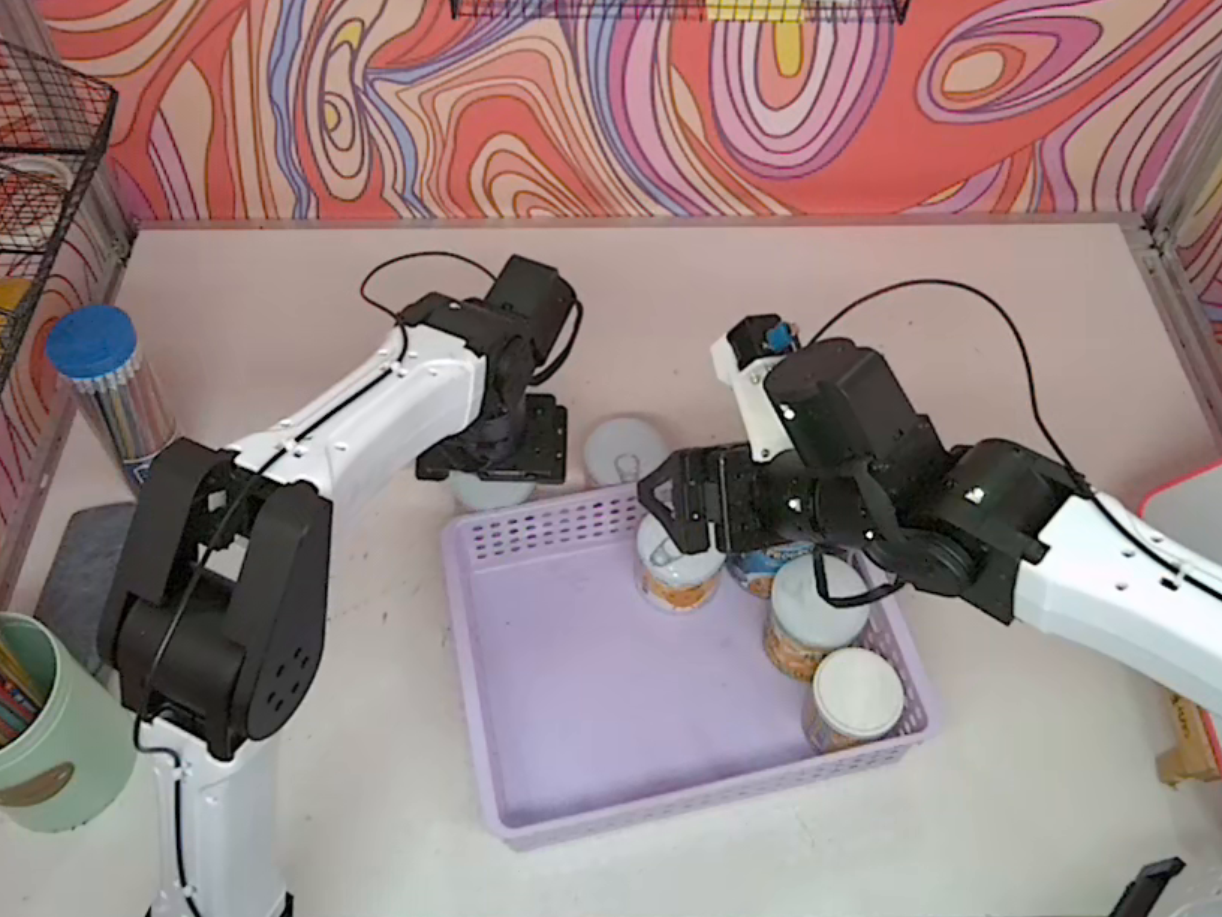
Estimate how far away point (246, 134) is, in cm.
117.0
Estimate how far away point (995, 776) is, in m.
0.854
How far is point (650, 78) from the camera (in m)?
1.133
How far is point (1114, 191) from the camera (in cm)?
125.4
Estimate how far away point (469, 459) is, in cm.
84.8
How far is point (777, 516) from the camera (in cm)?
67.4
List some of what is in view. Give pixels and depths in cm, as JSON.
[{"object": "orange can", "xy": [854, 692], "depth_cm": 81.2}]
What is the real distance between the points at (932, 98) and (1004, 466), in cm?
67.1
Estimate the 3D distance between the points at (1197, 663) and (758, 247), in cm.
80.9
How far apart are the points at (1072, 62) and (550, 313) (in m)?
0.658
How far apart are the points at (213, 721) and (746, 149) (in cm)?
85.1
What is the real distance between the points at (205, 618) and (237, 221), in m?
0.812
